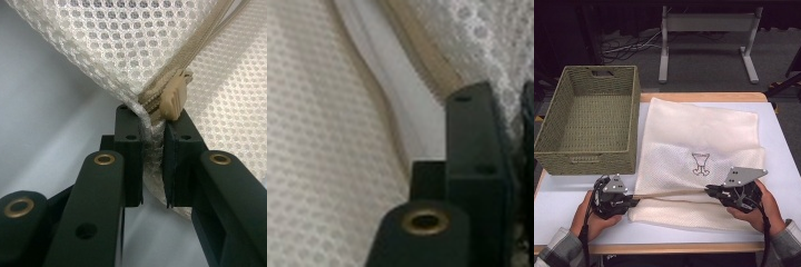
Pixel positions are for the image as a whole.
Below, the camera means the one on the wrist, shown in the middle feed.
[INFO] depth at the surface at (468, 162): 3 in
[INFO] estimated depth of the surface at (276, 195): 7 in
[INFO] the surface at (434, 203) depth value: 3 in
